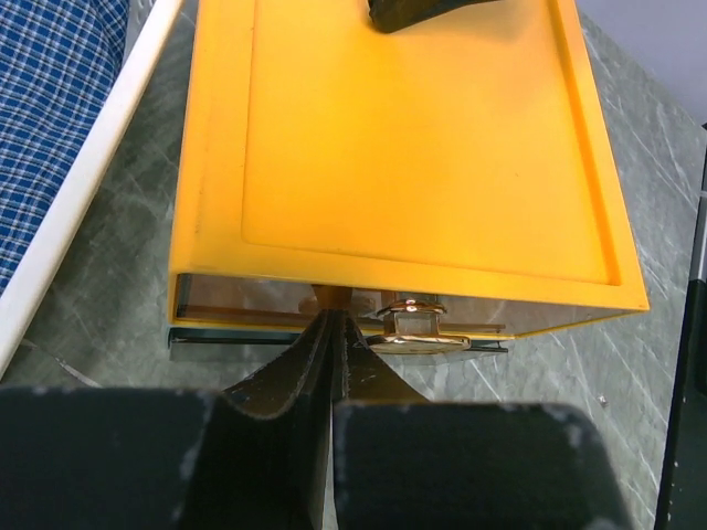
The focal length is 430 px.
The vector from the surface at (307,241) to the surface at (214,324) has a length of 2.2 in.
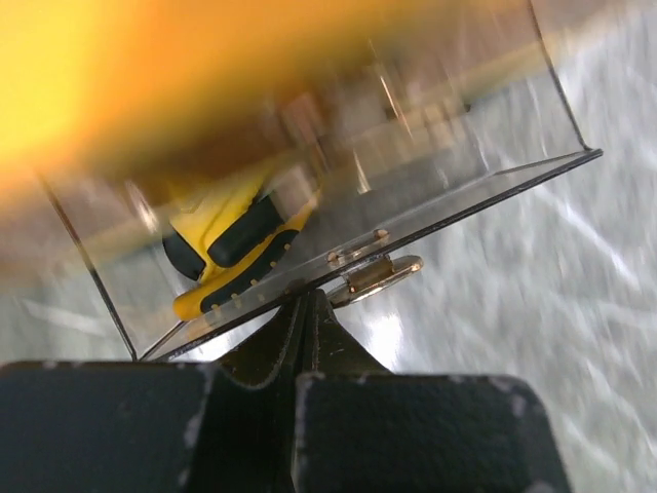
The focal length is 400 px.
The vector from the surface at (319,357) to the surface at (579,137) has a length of 7.6 in.
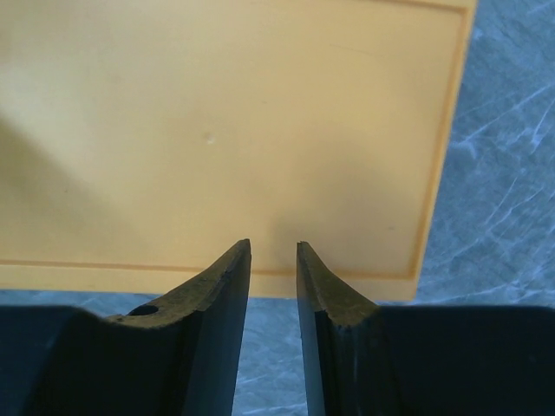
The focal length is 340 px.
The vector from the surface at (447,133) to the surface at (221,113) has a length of 4.4 in.
